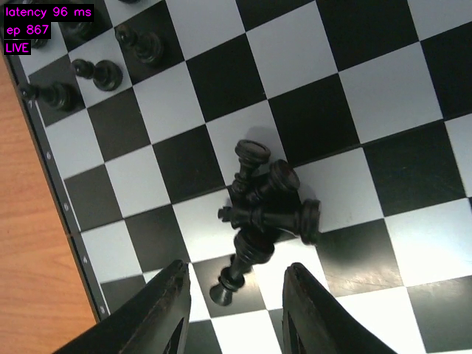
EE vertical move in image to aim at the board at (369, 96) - Up.
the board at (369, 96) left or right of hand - Right.
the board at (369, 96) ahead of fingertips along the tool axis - 5.1cm.
